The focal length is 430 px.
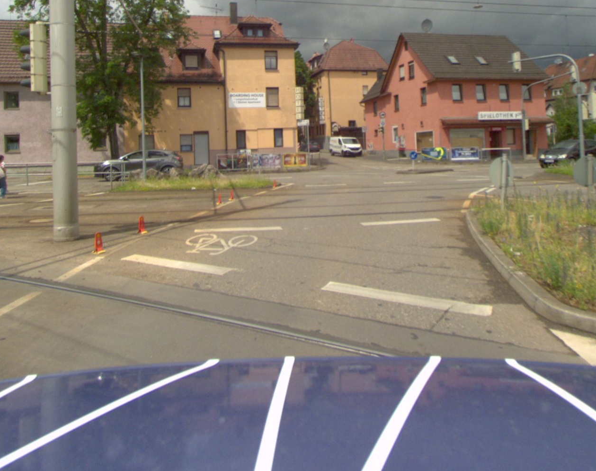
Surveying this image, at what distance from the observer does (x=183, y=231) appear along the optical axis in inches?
326

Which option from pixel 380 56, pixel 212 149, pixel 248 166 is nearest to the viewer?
pixel 248 166

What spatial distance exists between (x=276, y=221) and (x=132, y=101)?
70.0ft

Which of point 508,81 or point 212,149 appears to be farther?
point 508,81

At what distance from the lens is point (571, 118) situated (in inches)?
1533

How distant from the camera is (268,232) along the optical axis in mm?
7854

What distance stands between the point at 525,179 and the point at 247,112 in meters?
17.3

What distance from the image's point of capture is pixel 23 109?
24.8 m

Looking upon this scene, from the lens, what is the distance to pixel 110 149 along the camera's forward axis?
86.8 feet

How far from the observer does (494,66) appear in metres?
33.2

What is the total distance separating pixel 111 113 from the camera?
71.5ft

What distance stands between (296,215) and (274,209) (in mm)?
1321

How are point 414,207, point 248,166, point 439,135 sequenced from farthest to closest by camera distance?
point 439,135 → point 248,166 → point 414,207

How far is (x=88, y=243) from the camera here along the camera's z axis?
24.1ft

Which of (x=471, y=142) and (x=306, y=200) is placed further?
(x=471, y=142)

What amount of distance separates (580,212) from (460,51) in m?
31.7

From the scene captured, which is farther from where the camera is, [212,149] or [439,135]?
[439,135]

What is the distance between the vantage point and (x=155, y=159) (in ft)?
66.4

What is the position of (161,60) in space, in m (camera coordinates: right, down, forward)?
(-7.58, -9.56, 22.37)

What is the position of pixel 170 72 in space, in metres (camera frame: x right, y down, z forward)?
(-8.40, -10.57, 26.73)

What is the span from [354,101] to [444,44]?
2206cm

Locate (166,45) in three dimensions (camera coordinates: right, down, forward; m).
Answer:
(-8.13, -11.56, 24.73)

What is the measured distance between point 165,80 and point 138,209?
18018mm
